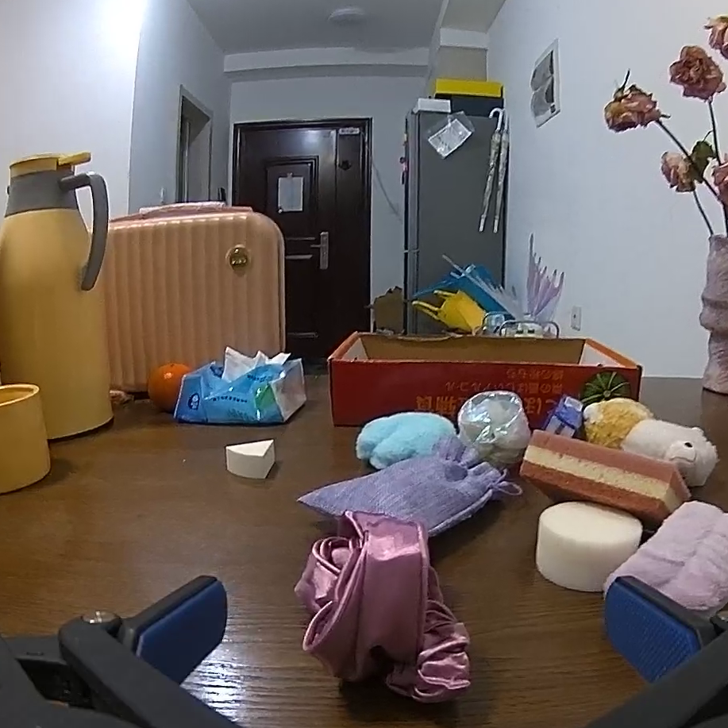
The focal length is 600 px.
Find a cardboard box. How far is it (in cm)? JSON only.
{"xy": [383, 376], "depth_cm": 59.0}
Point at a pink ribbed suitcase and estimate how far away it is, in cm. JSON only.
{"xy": [193, 279], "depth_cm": 68.8}
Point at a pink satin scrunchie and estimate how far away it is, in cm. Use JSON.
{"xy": [370, 587], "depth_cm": 20.6}
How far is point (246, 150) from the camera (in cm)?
440.4
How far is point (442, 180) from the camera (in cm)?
305.7
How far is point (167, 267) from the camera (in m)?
0.678
